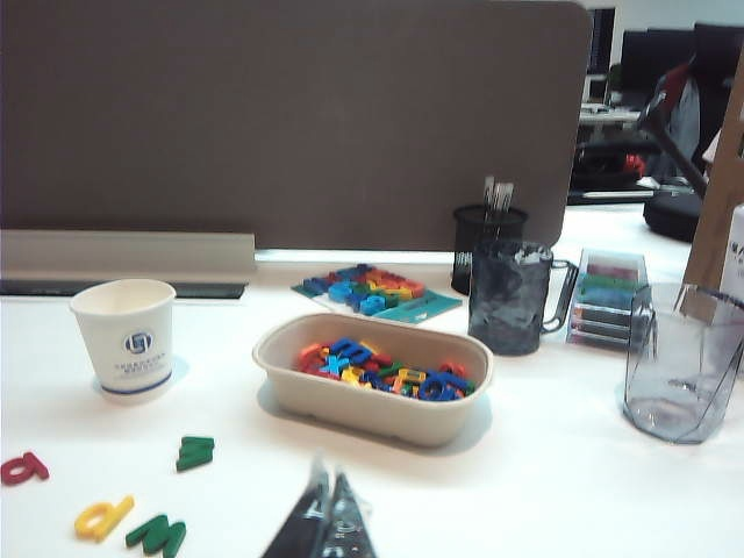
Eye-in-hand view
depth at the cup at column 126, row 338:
0.40 m
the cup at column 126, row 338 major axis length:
0.10 m
